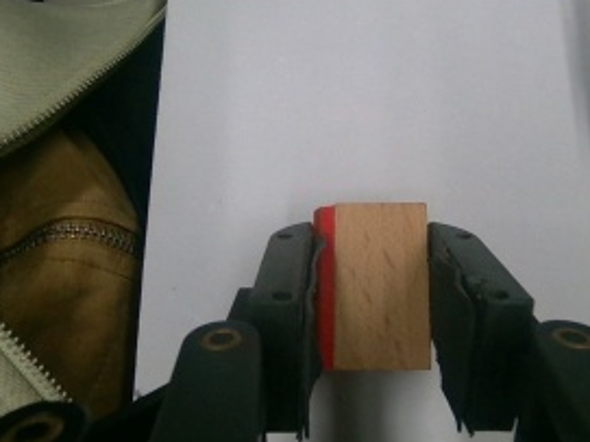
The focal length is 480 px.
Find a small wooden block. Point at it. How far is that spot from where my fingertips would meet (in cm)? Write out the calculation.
Where the fingertips would meet: at (367, 258), depth: about 11.2 cm
Small wooden block: at (373, 321), depth: about 8.4 cm
Ahead = object depth - fingertip depth = 8.4 - 11.2 = -2.8 cm
Right of the fingertips: about -0.1 cm
Down from the fingertips: about 0.9 cm
Straight-line distance = sqrt(ahead^2 + right^2 + down^2) = sqrt((-2.8)^2 + (-0.1)^2 + 0.9^2) = 2.9 cm
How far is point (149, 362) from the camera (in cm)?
11.4
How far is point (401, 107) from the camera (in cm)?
12.5
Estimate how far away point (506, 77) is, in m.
0.126
